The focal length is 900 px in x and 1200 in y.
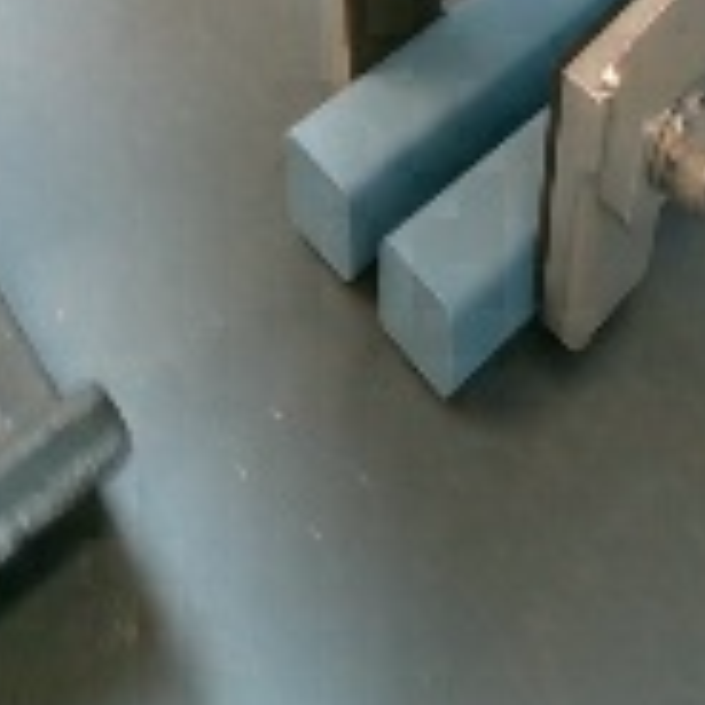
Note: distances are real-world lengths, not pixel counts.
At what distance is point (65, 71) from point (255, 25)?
3.5cm

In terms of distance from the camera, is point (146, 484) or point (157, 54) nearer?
point (146, 484)

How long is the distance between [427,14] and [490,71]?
0.018 metres

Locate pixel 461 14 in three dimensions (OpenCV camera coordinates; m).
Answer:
(0.019, -0.043, 0.150)

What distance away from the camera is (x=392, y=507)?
127 mm

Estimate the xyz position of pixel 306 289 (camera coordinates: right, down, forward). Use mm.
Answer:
(-7, -8, 146)

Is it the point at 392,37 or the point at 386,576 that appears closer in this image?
the point at 386,576

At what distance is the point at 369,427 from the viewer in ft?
0.439

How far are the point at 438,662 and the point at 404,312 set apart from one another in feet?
0.126

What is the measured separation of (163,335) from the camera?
0.142 metres

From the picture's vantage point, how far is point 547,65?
0.150 m

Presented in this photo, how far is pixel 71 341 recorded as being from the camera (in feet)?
0.465

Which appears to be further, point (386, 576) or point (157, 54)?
point (157, 54)

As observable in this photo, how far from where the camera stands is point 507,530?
12.5 cm

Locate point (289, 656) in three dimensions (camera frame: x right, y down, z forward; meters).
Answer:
(-0.008, 0.030, 0.118)

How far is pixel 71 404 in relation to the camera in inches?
3.60

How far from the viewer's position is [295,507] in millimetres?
128

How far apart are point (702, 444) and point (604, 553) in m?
0.022

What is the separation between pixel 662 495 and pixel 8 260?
10.6cm

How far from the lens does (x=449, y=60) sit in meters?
0.145

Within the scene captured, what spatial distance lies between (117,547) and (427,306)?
4.9cm
